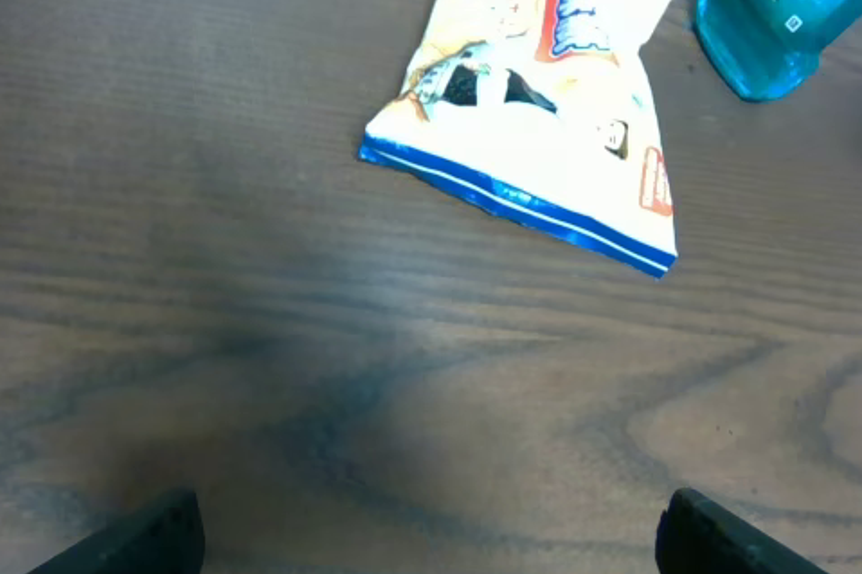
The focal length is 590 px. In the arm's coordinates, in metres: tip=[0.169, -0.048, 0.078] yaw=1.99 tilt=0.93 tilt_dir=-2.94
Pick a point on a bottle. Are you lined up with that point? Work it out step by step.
Bottle: pixel (765, 27)
Where the gripper would land if it went straight down: (335, 552)
Gap right in the image ≈ 0.199 m
Gap up in the image ≈ 0.257 m
Image right, in the arm's axes = (cos(yaw), sin(yaw)) = (cos(1.99), sin(1.99)) = (-0.407, 0.913)
Image up, in the arm's axes = (-sin(yaw), cos(yaw)) = (-0.913, -0.407)
Move = gap right * image right + gap up * image up = 0.199 * (-0.407, 0.913) + 0.257 * (-0.913, -0.407) = (-0.316, 0.077) m
Target = tip + move = (0.169, -0.048) + (-0.316, 0.077) = (-0.147, 0.029) m
Distance to move = sqrt((-0.316)^2 + 0.077^2) = 0.325 m
Lined up (within 0.02 m)? 0.325 >= 0.02, so no
